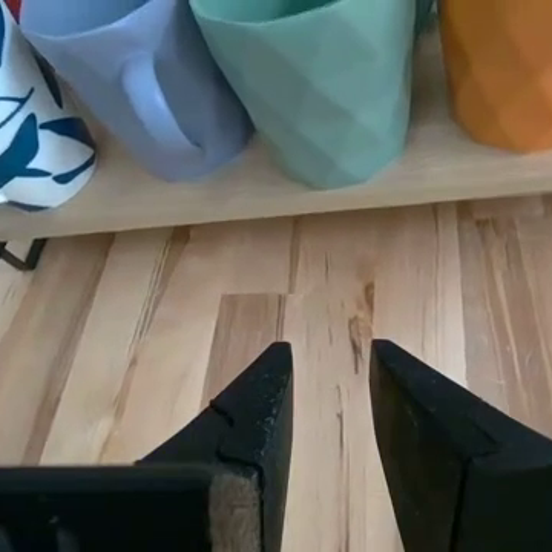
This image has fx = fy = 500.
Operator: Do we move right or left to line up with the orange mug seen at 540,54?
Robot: right
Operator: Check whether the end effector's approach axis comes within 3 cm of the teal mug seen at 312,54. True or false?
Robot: False
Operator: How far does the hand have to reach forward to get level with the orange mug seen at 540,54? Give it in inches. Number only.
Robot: 4.0
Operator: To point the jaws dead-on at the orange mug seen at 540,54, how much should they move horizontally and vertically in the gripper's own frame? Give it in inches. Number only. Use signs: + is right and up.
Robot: [3.2, 2.7]
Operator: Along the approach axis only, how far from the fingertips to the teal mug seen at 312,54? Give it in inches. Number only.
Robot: 3.9
